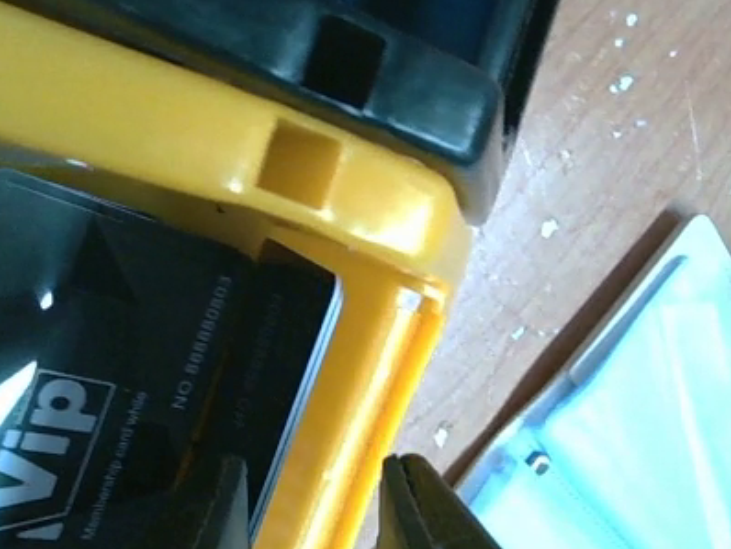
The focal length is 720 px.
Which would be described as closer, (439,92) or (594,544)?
(439,92)

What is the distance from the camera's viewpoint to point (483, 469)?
0.606ft

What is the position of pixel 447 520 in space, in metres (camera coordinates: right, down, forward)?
(0.008, 0.025, 0.075)

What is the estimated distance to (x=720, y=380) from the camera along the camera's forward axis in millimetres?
215

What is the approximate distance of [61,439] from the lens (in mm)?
102

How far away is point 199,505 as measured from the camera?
0.077 meters

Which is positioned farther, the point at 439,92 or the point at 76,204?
the point at 76,204

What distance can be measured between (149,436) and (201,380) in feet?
0.038

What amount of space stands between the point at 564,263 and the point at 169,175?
141 mm

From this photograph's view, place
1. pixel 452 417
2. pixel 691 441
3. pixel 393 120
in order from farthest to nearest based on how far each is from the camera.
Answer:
pixel 691 441 > pixel 452 417 > pixel 393 120

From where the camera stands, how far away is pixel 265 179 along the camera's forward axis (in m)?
0.068

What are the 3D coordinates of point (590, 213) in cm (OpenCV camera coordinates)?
(5.7, -1.6, 18.7)

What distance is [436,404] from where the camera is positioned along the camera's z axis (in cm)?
17.8

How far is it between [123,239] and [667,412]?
0.162 meters

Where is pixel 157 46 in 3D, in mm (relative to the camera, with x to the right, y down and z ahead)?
(-18, -19, 59)

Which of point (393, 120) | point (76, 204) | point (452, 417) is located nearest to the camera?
point (393, 120)

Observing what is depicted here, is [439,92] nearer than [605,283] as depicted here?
Yes

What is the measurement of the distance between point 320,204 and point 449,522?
0.114 ft

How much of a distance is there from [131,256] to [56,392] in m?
0.022

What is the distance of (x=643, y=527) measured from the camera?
21.0 centimetres

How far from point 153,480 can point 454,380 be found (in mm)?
88

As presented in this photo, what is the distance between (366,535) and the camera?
176 mm

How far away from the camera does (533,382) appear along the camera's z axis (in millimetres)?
192
